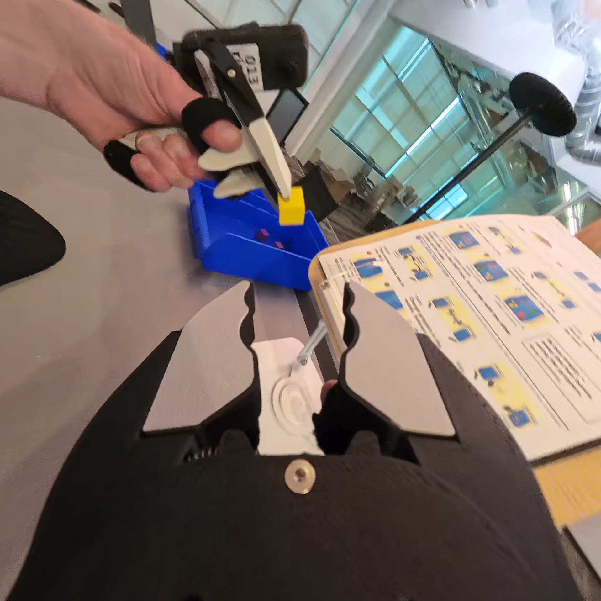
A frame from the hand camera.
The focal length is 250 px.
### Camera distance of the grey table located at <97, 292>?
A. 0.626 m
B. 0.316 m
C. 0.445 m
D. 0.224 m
B.

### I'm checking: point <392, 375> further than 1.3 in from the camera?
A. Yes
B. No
A.

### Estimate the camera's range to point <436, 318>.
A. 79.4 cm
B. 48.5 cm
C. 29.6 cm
C.

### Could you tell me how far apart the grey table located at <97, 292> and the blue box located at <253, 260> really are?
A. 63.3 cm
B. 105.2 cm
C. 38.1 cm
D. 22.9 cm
D.

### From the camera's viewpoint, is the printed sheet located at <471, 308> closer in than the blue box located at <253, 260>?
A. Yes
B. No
A.

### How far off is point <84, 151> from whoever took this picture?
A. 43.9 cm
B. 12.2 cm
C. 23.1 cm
A.

